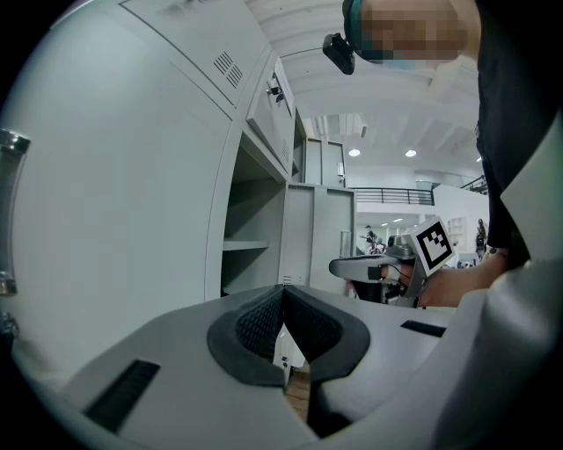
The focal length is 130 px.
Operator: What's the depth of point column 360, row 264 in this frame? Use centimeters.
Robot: roughly 17.6 centimeters
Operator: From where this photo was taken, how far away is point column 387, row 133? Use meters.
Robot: roughly 2.770 meters
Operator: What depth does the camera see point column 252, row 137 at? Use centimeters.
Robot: roughly 24.8 centimeters
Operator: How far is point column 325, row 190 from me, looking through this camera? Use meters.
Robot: roughly 0.444 meters
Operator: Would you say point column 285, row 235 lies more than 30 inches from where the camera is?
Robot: no
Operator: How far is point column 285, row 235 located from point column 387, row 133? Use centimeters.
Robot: roughly 463.5 centimeters
